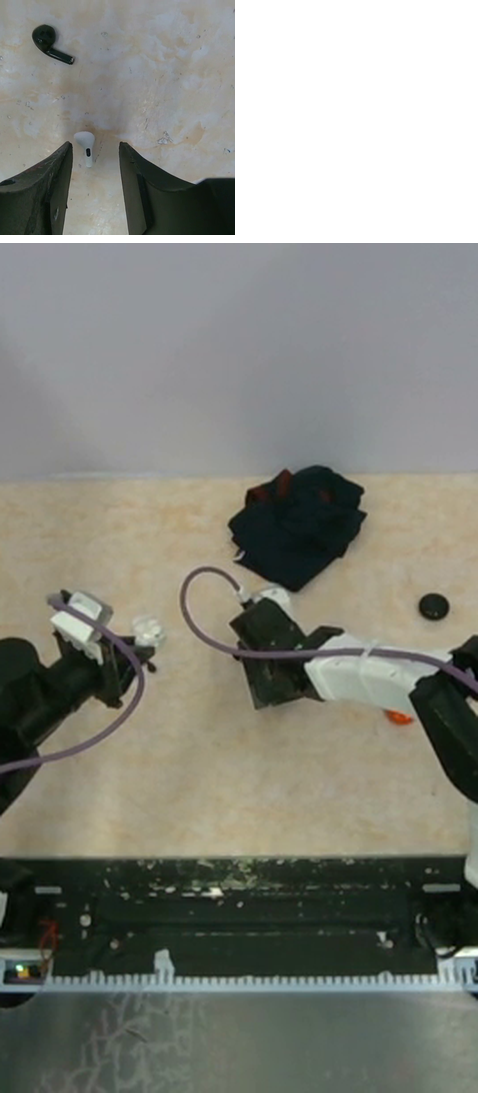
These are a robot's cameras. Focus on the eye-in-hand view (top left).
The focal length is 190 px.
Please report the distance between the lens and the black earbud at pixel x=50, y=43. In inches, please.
5.1 inches.
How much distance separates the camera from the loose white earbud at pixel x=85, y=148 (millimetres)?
157 millimetres.
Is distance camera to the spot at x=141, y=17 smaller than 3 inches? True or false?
False.
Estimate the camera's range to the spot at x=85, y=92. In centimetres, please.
14.7 centimetres.
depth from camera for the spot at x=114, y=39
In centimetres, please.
13.8 centimetres.
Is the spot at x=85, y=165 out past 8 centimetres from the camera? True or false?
True.
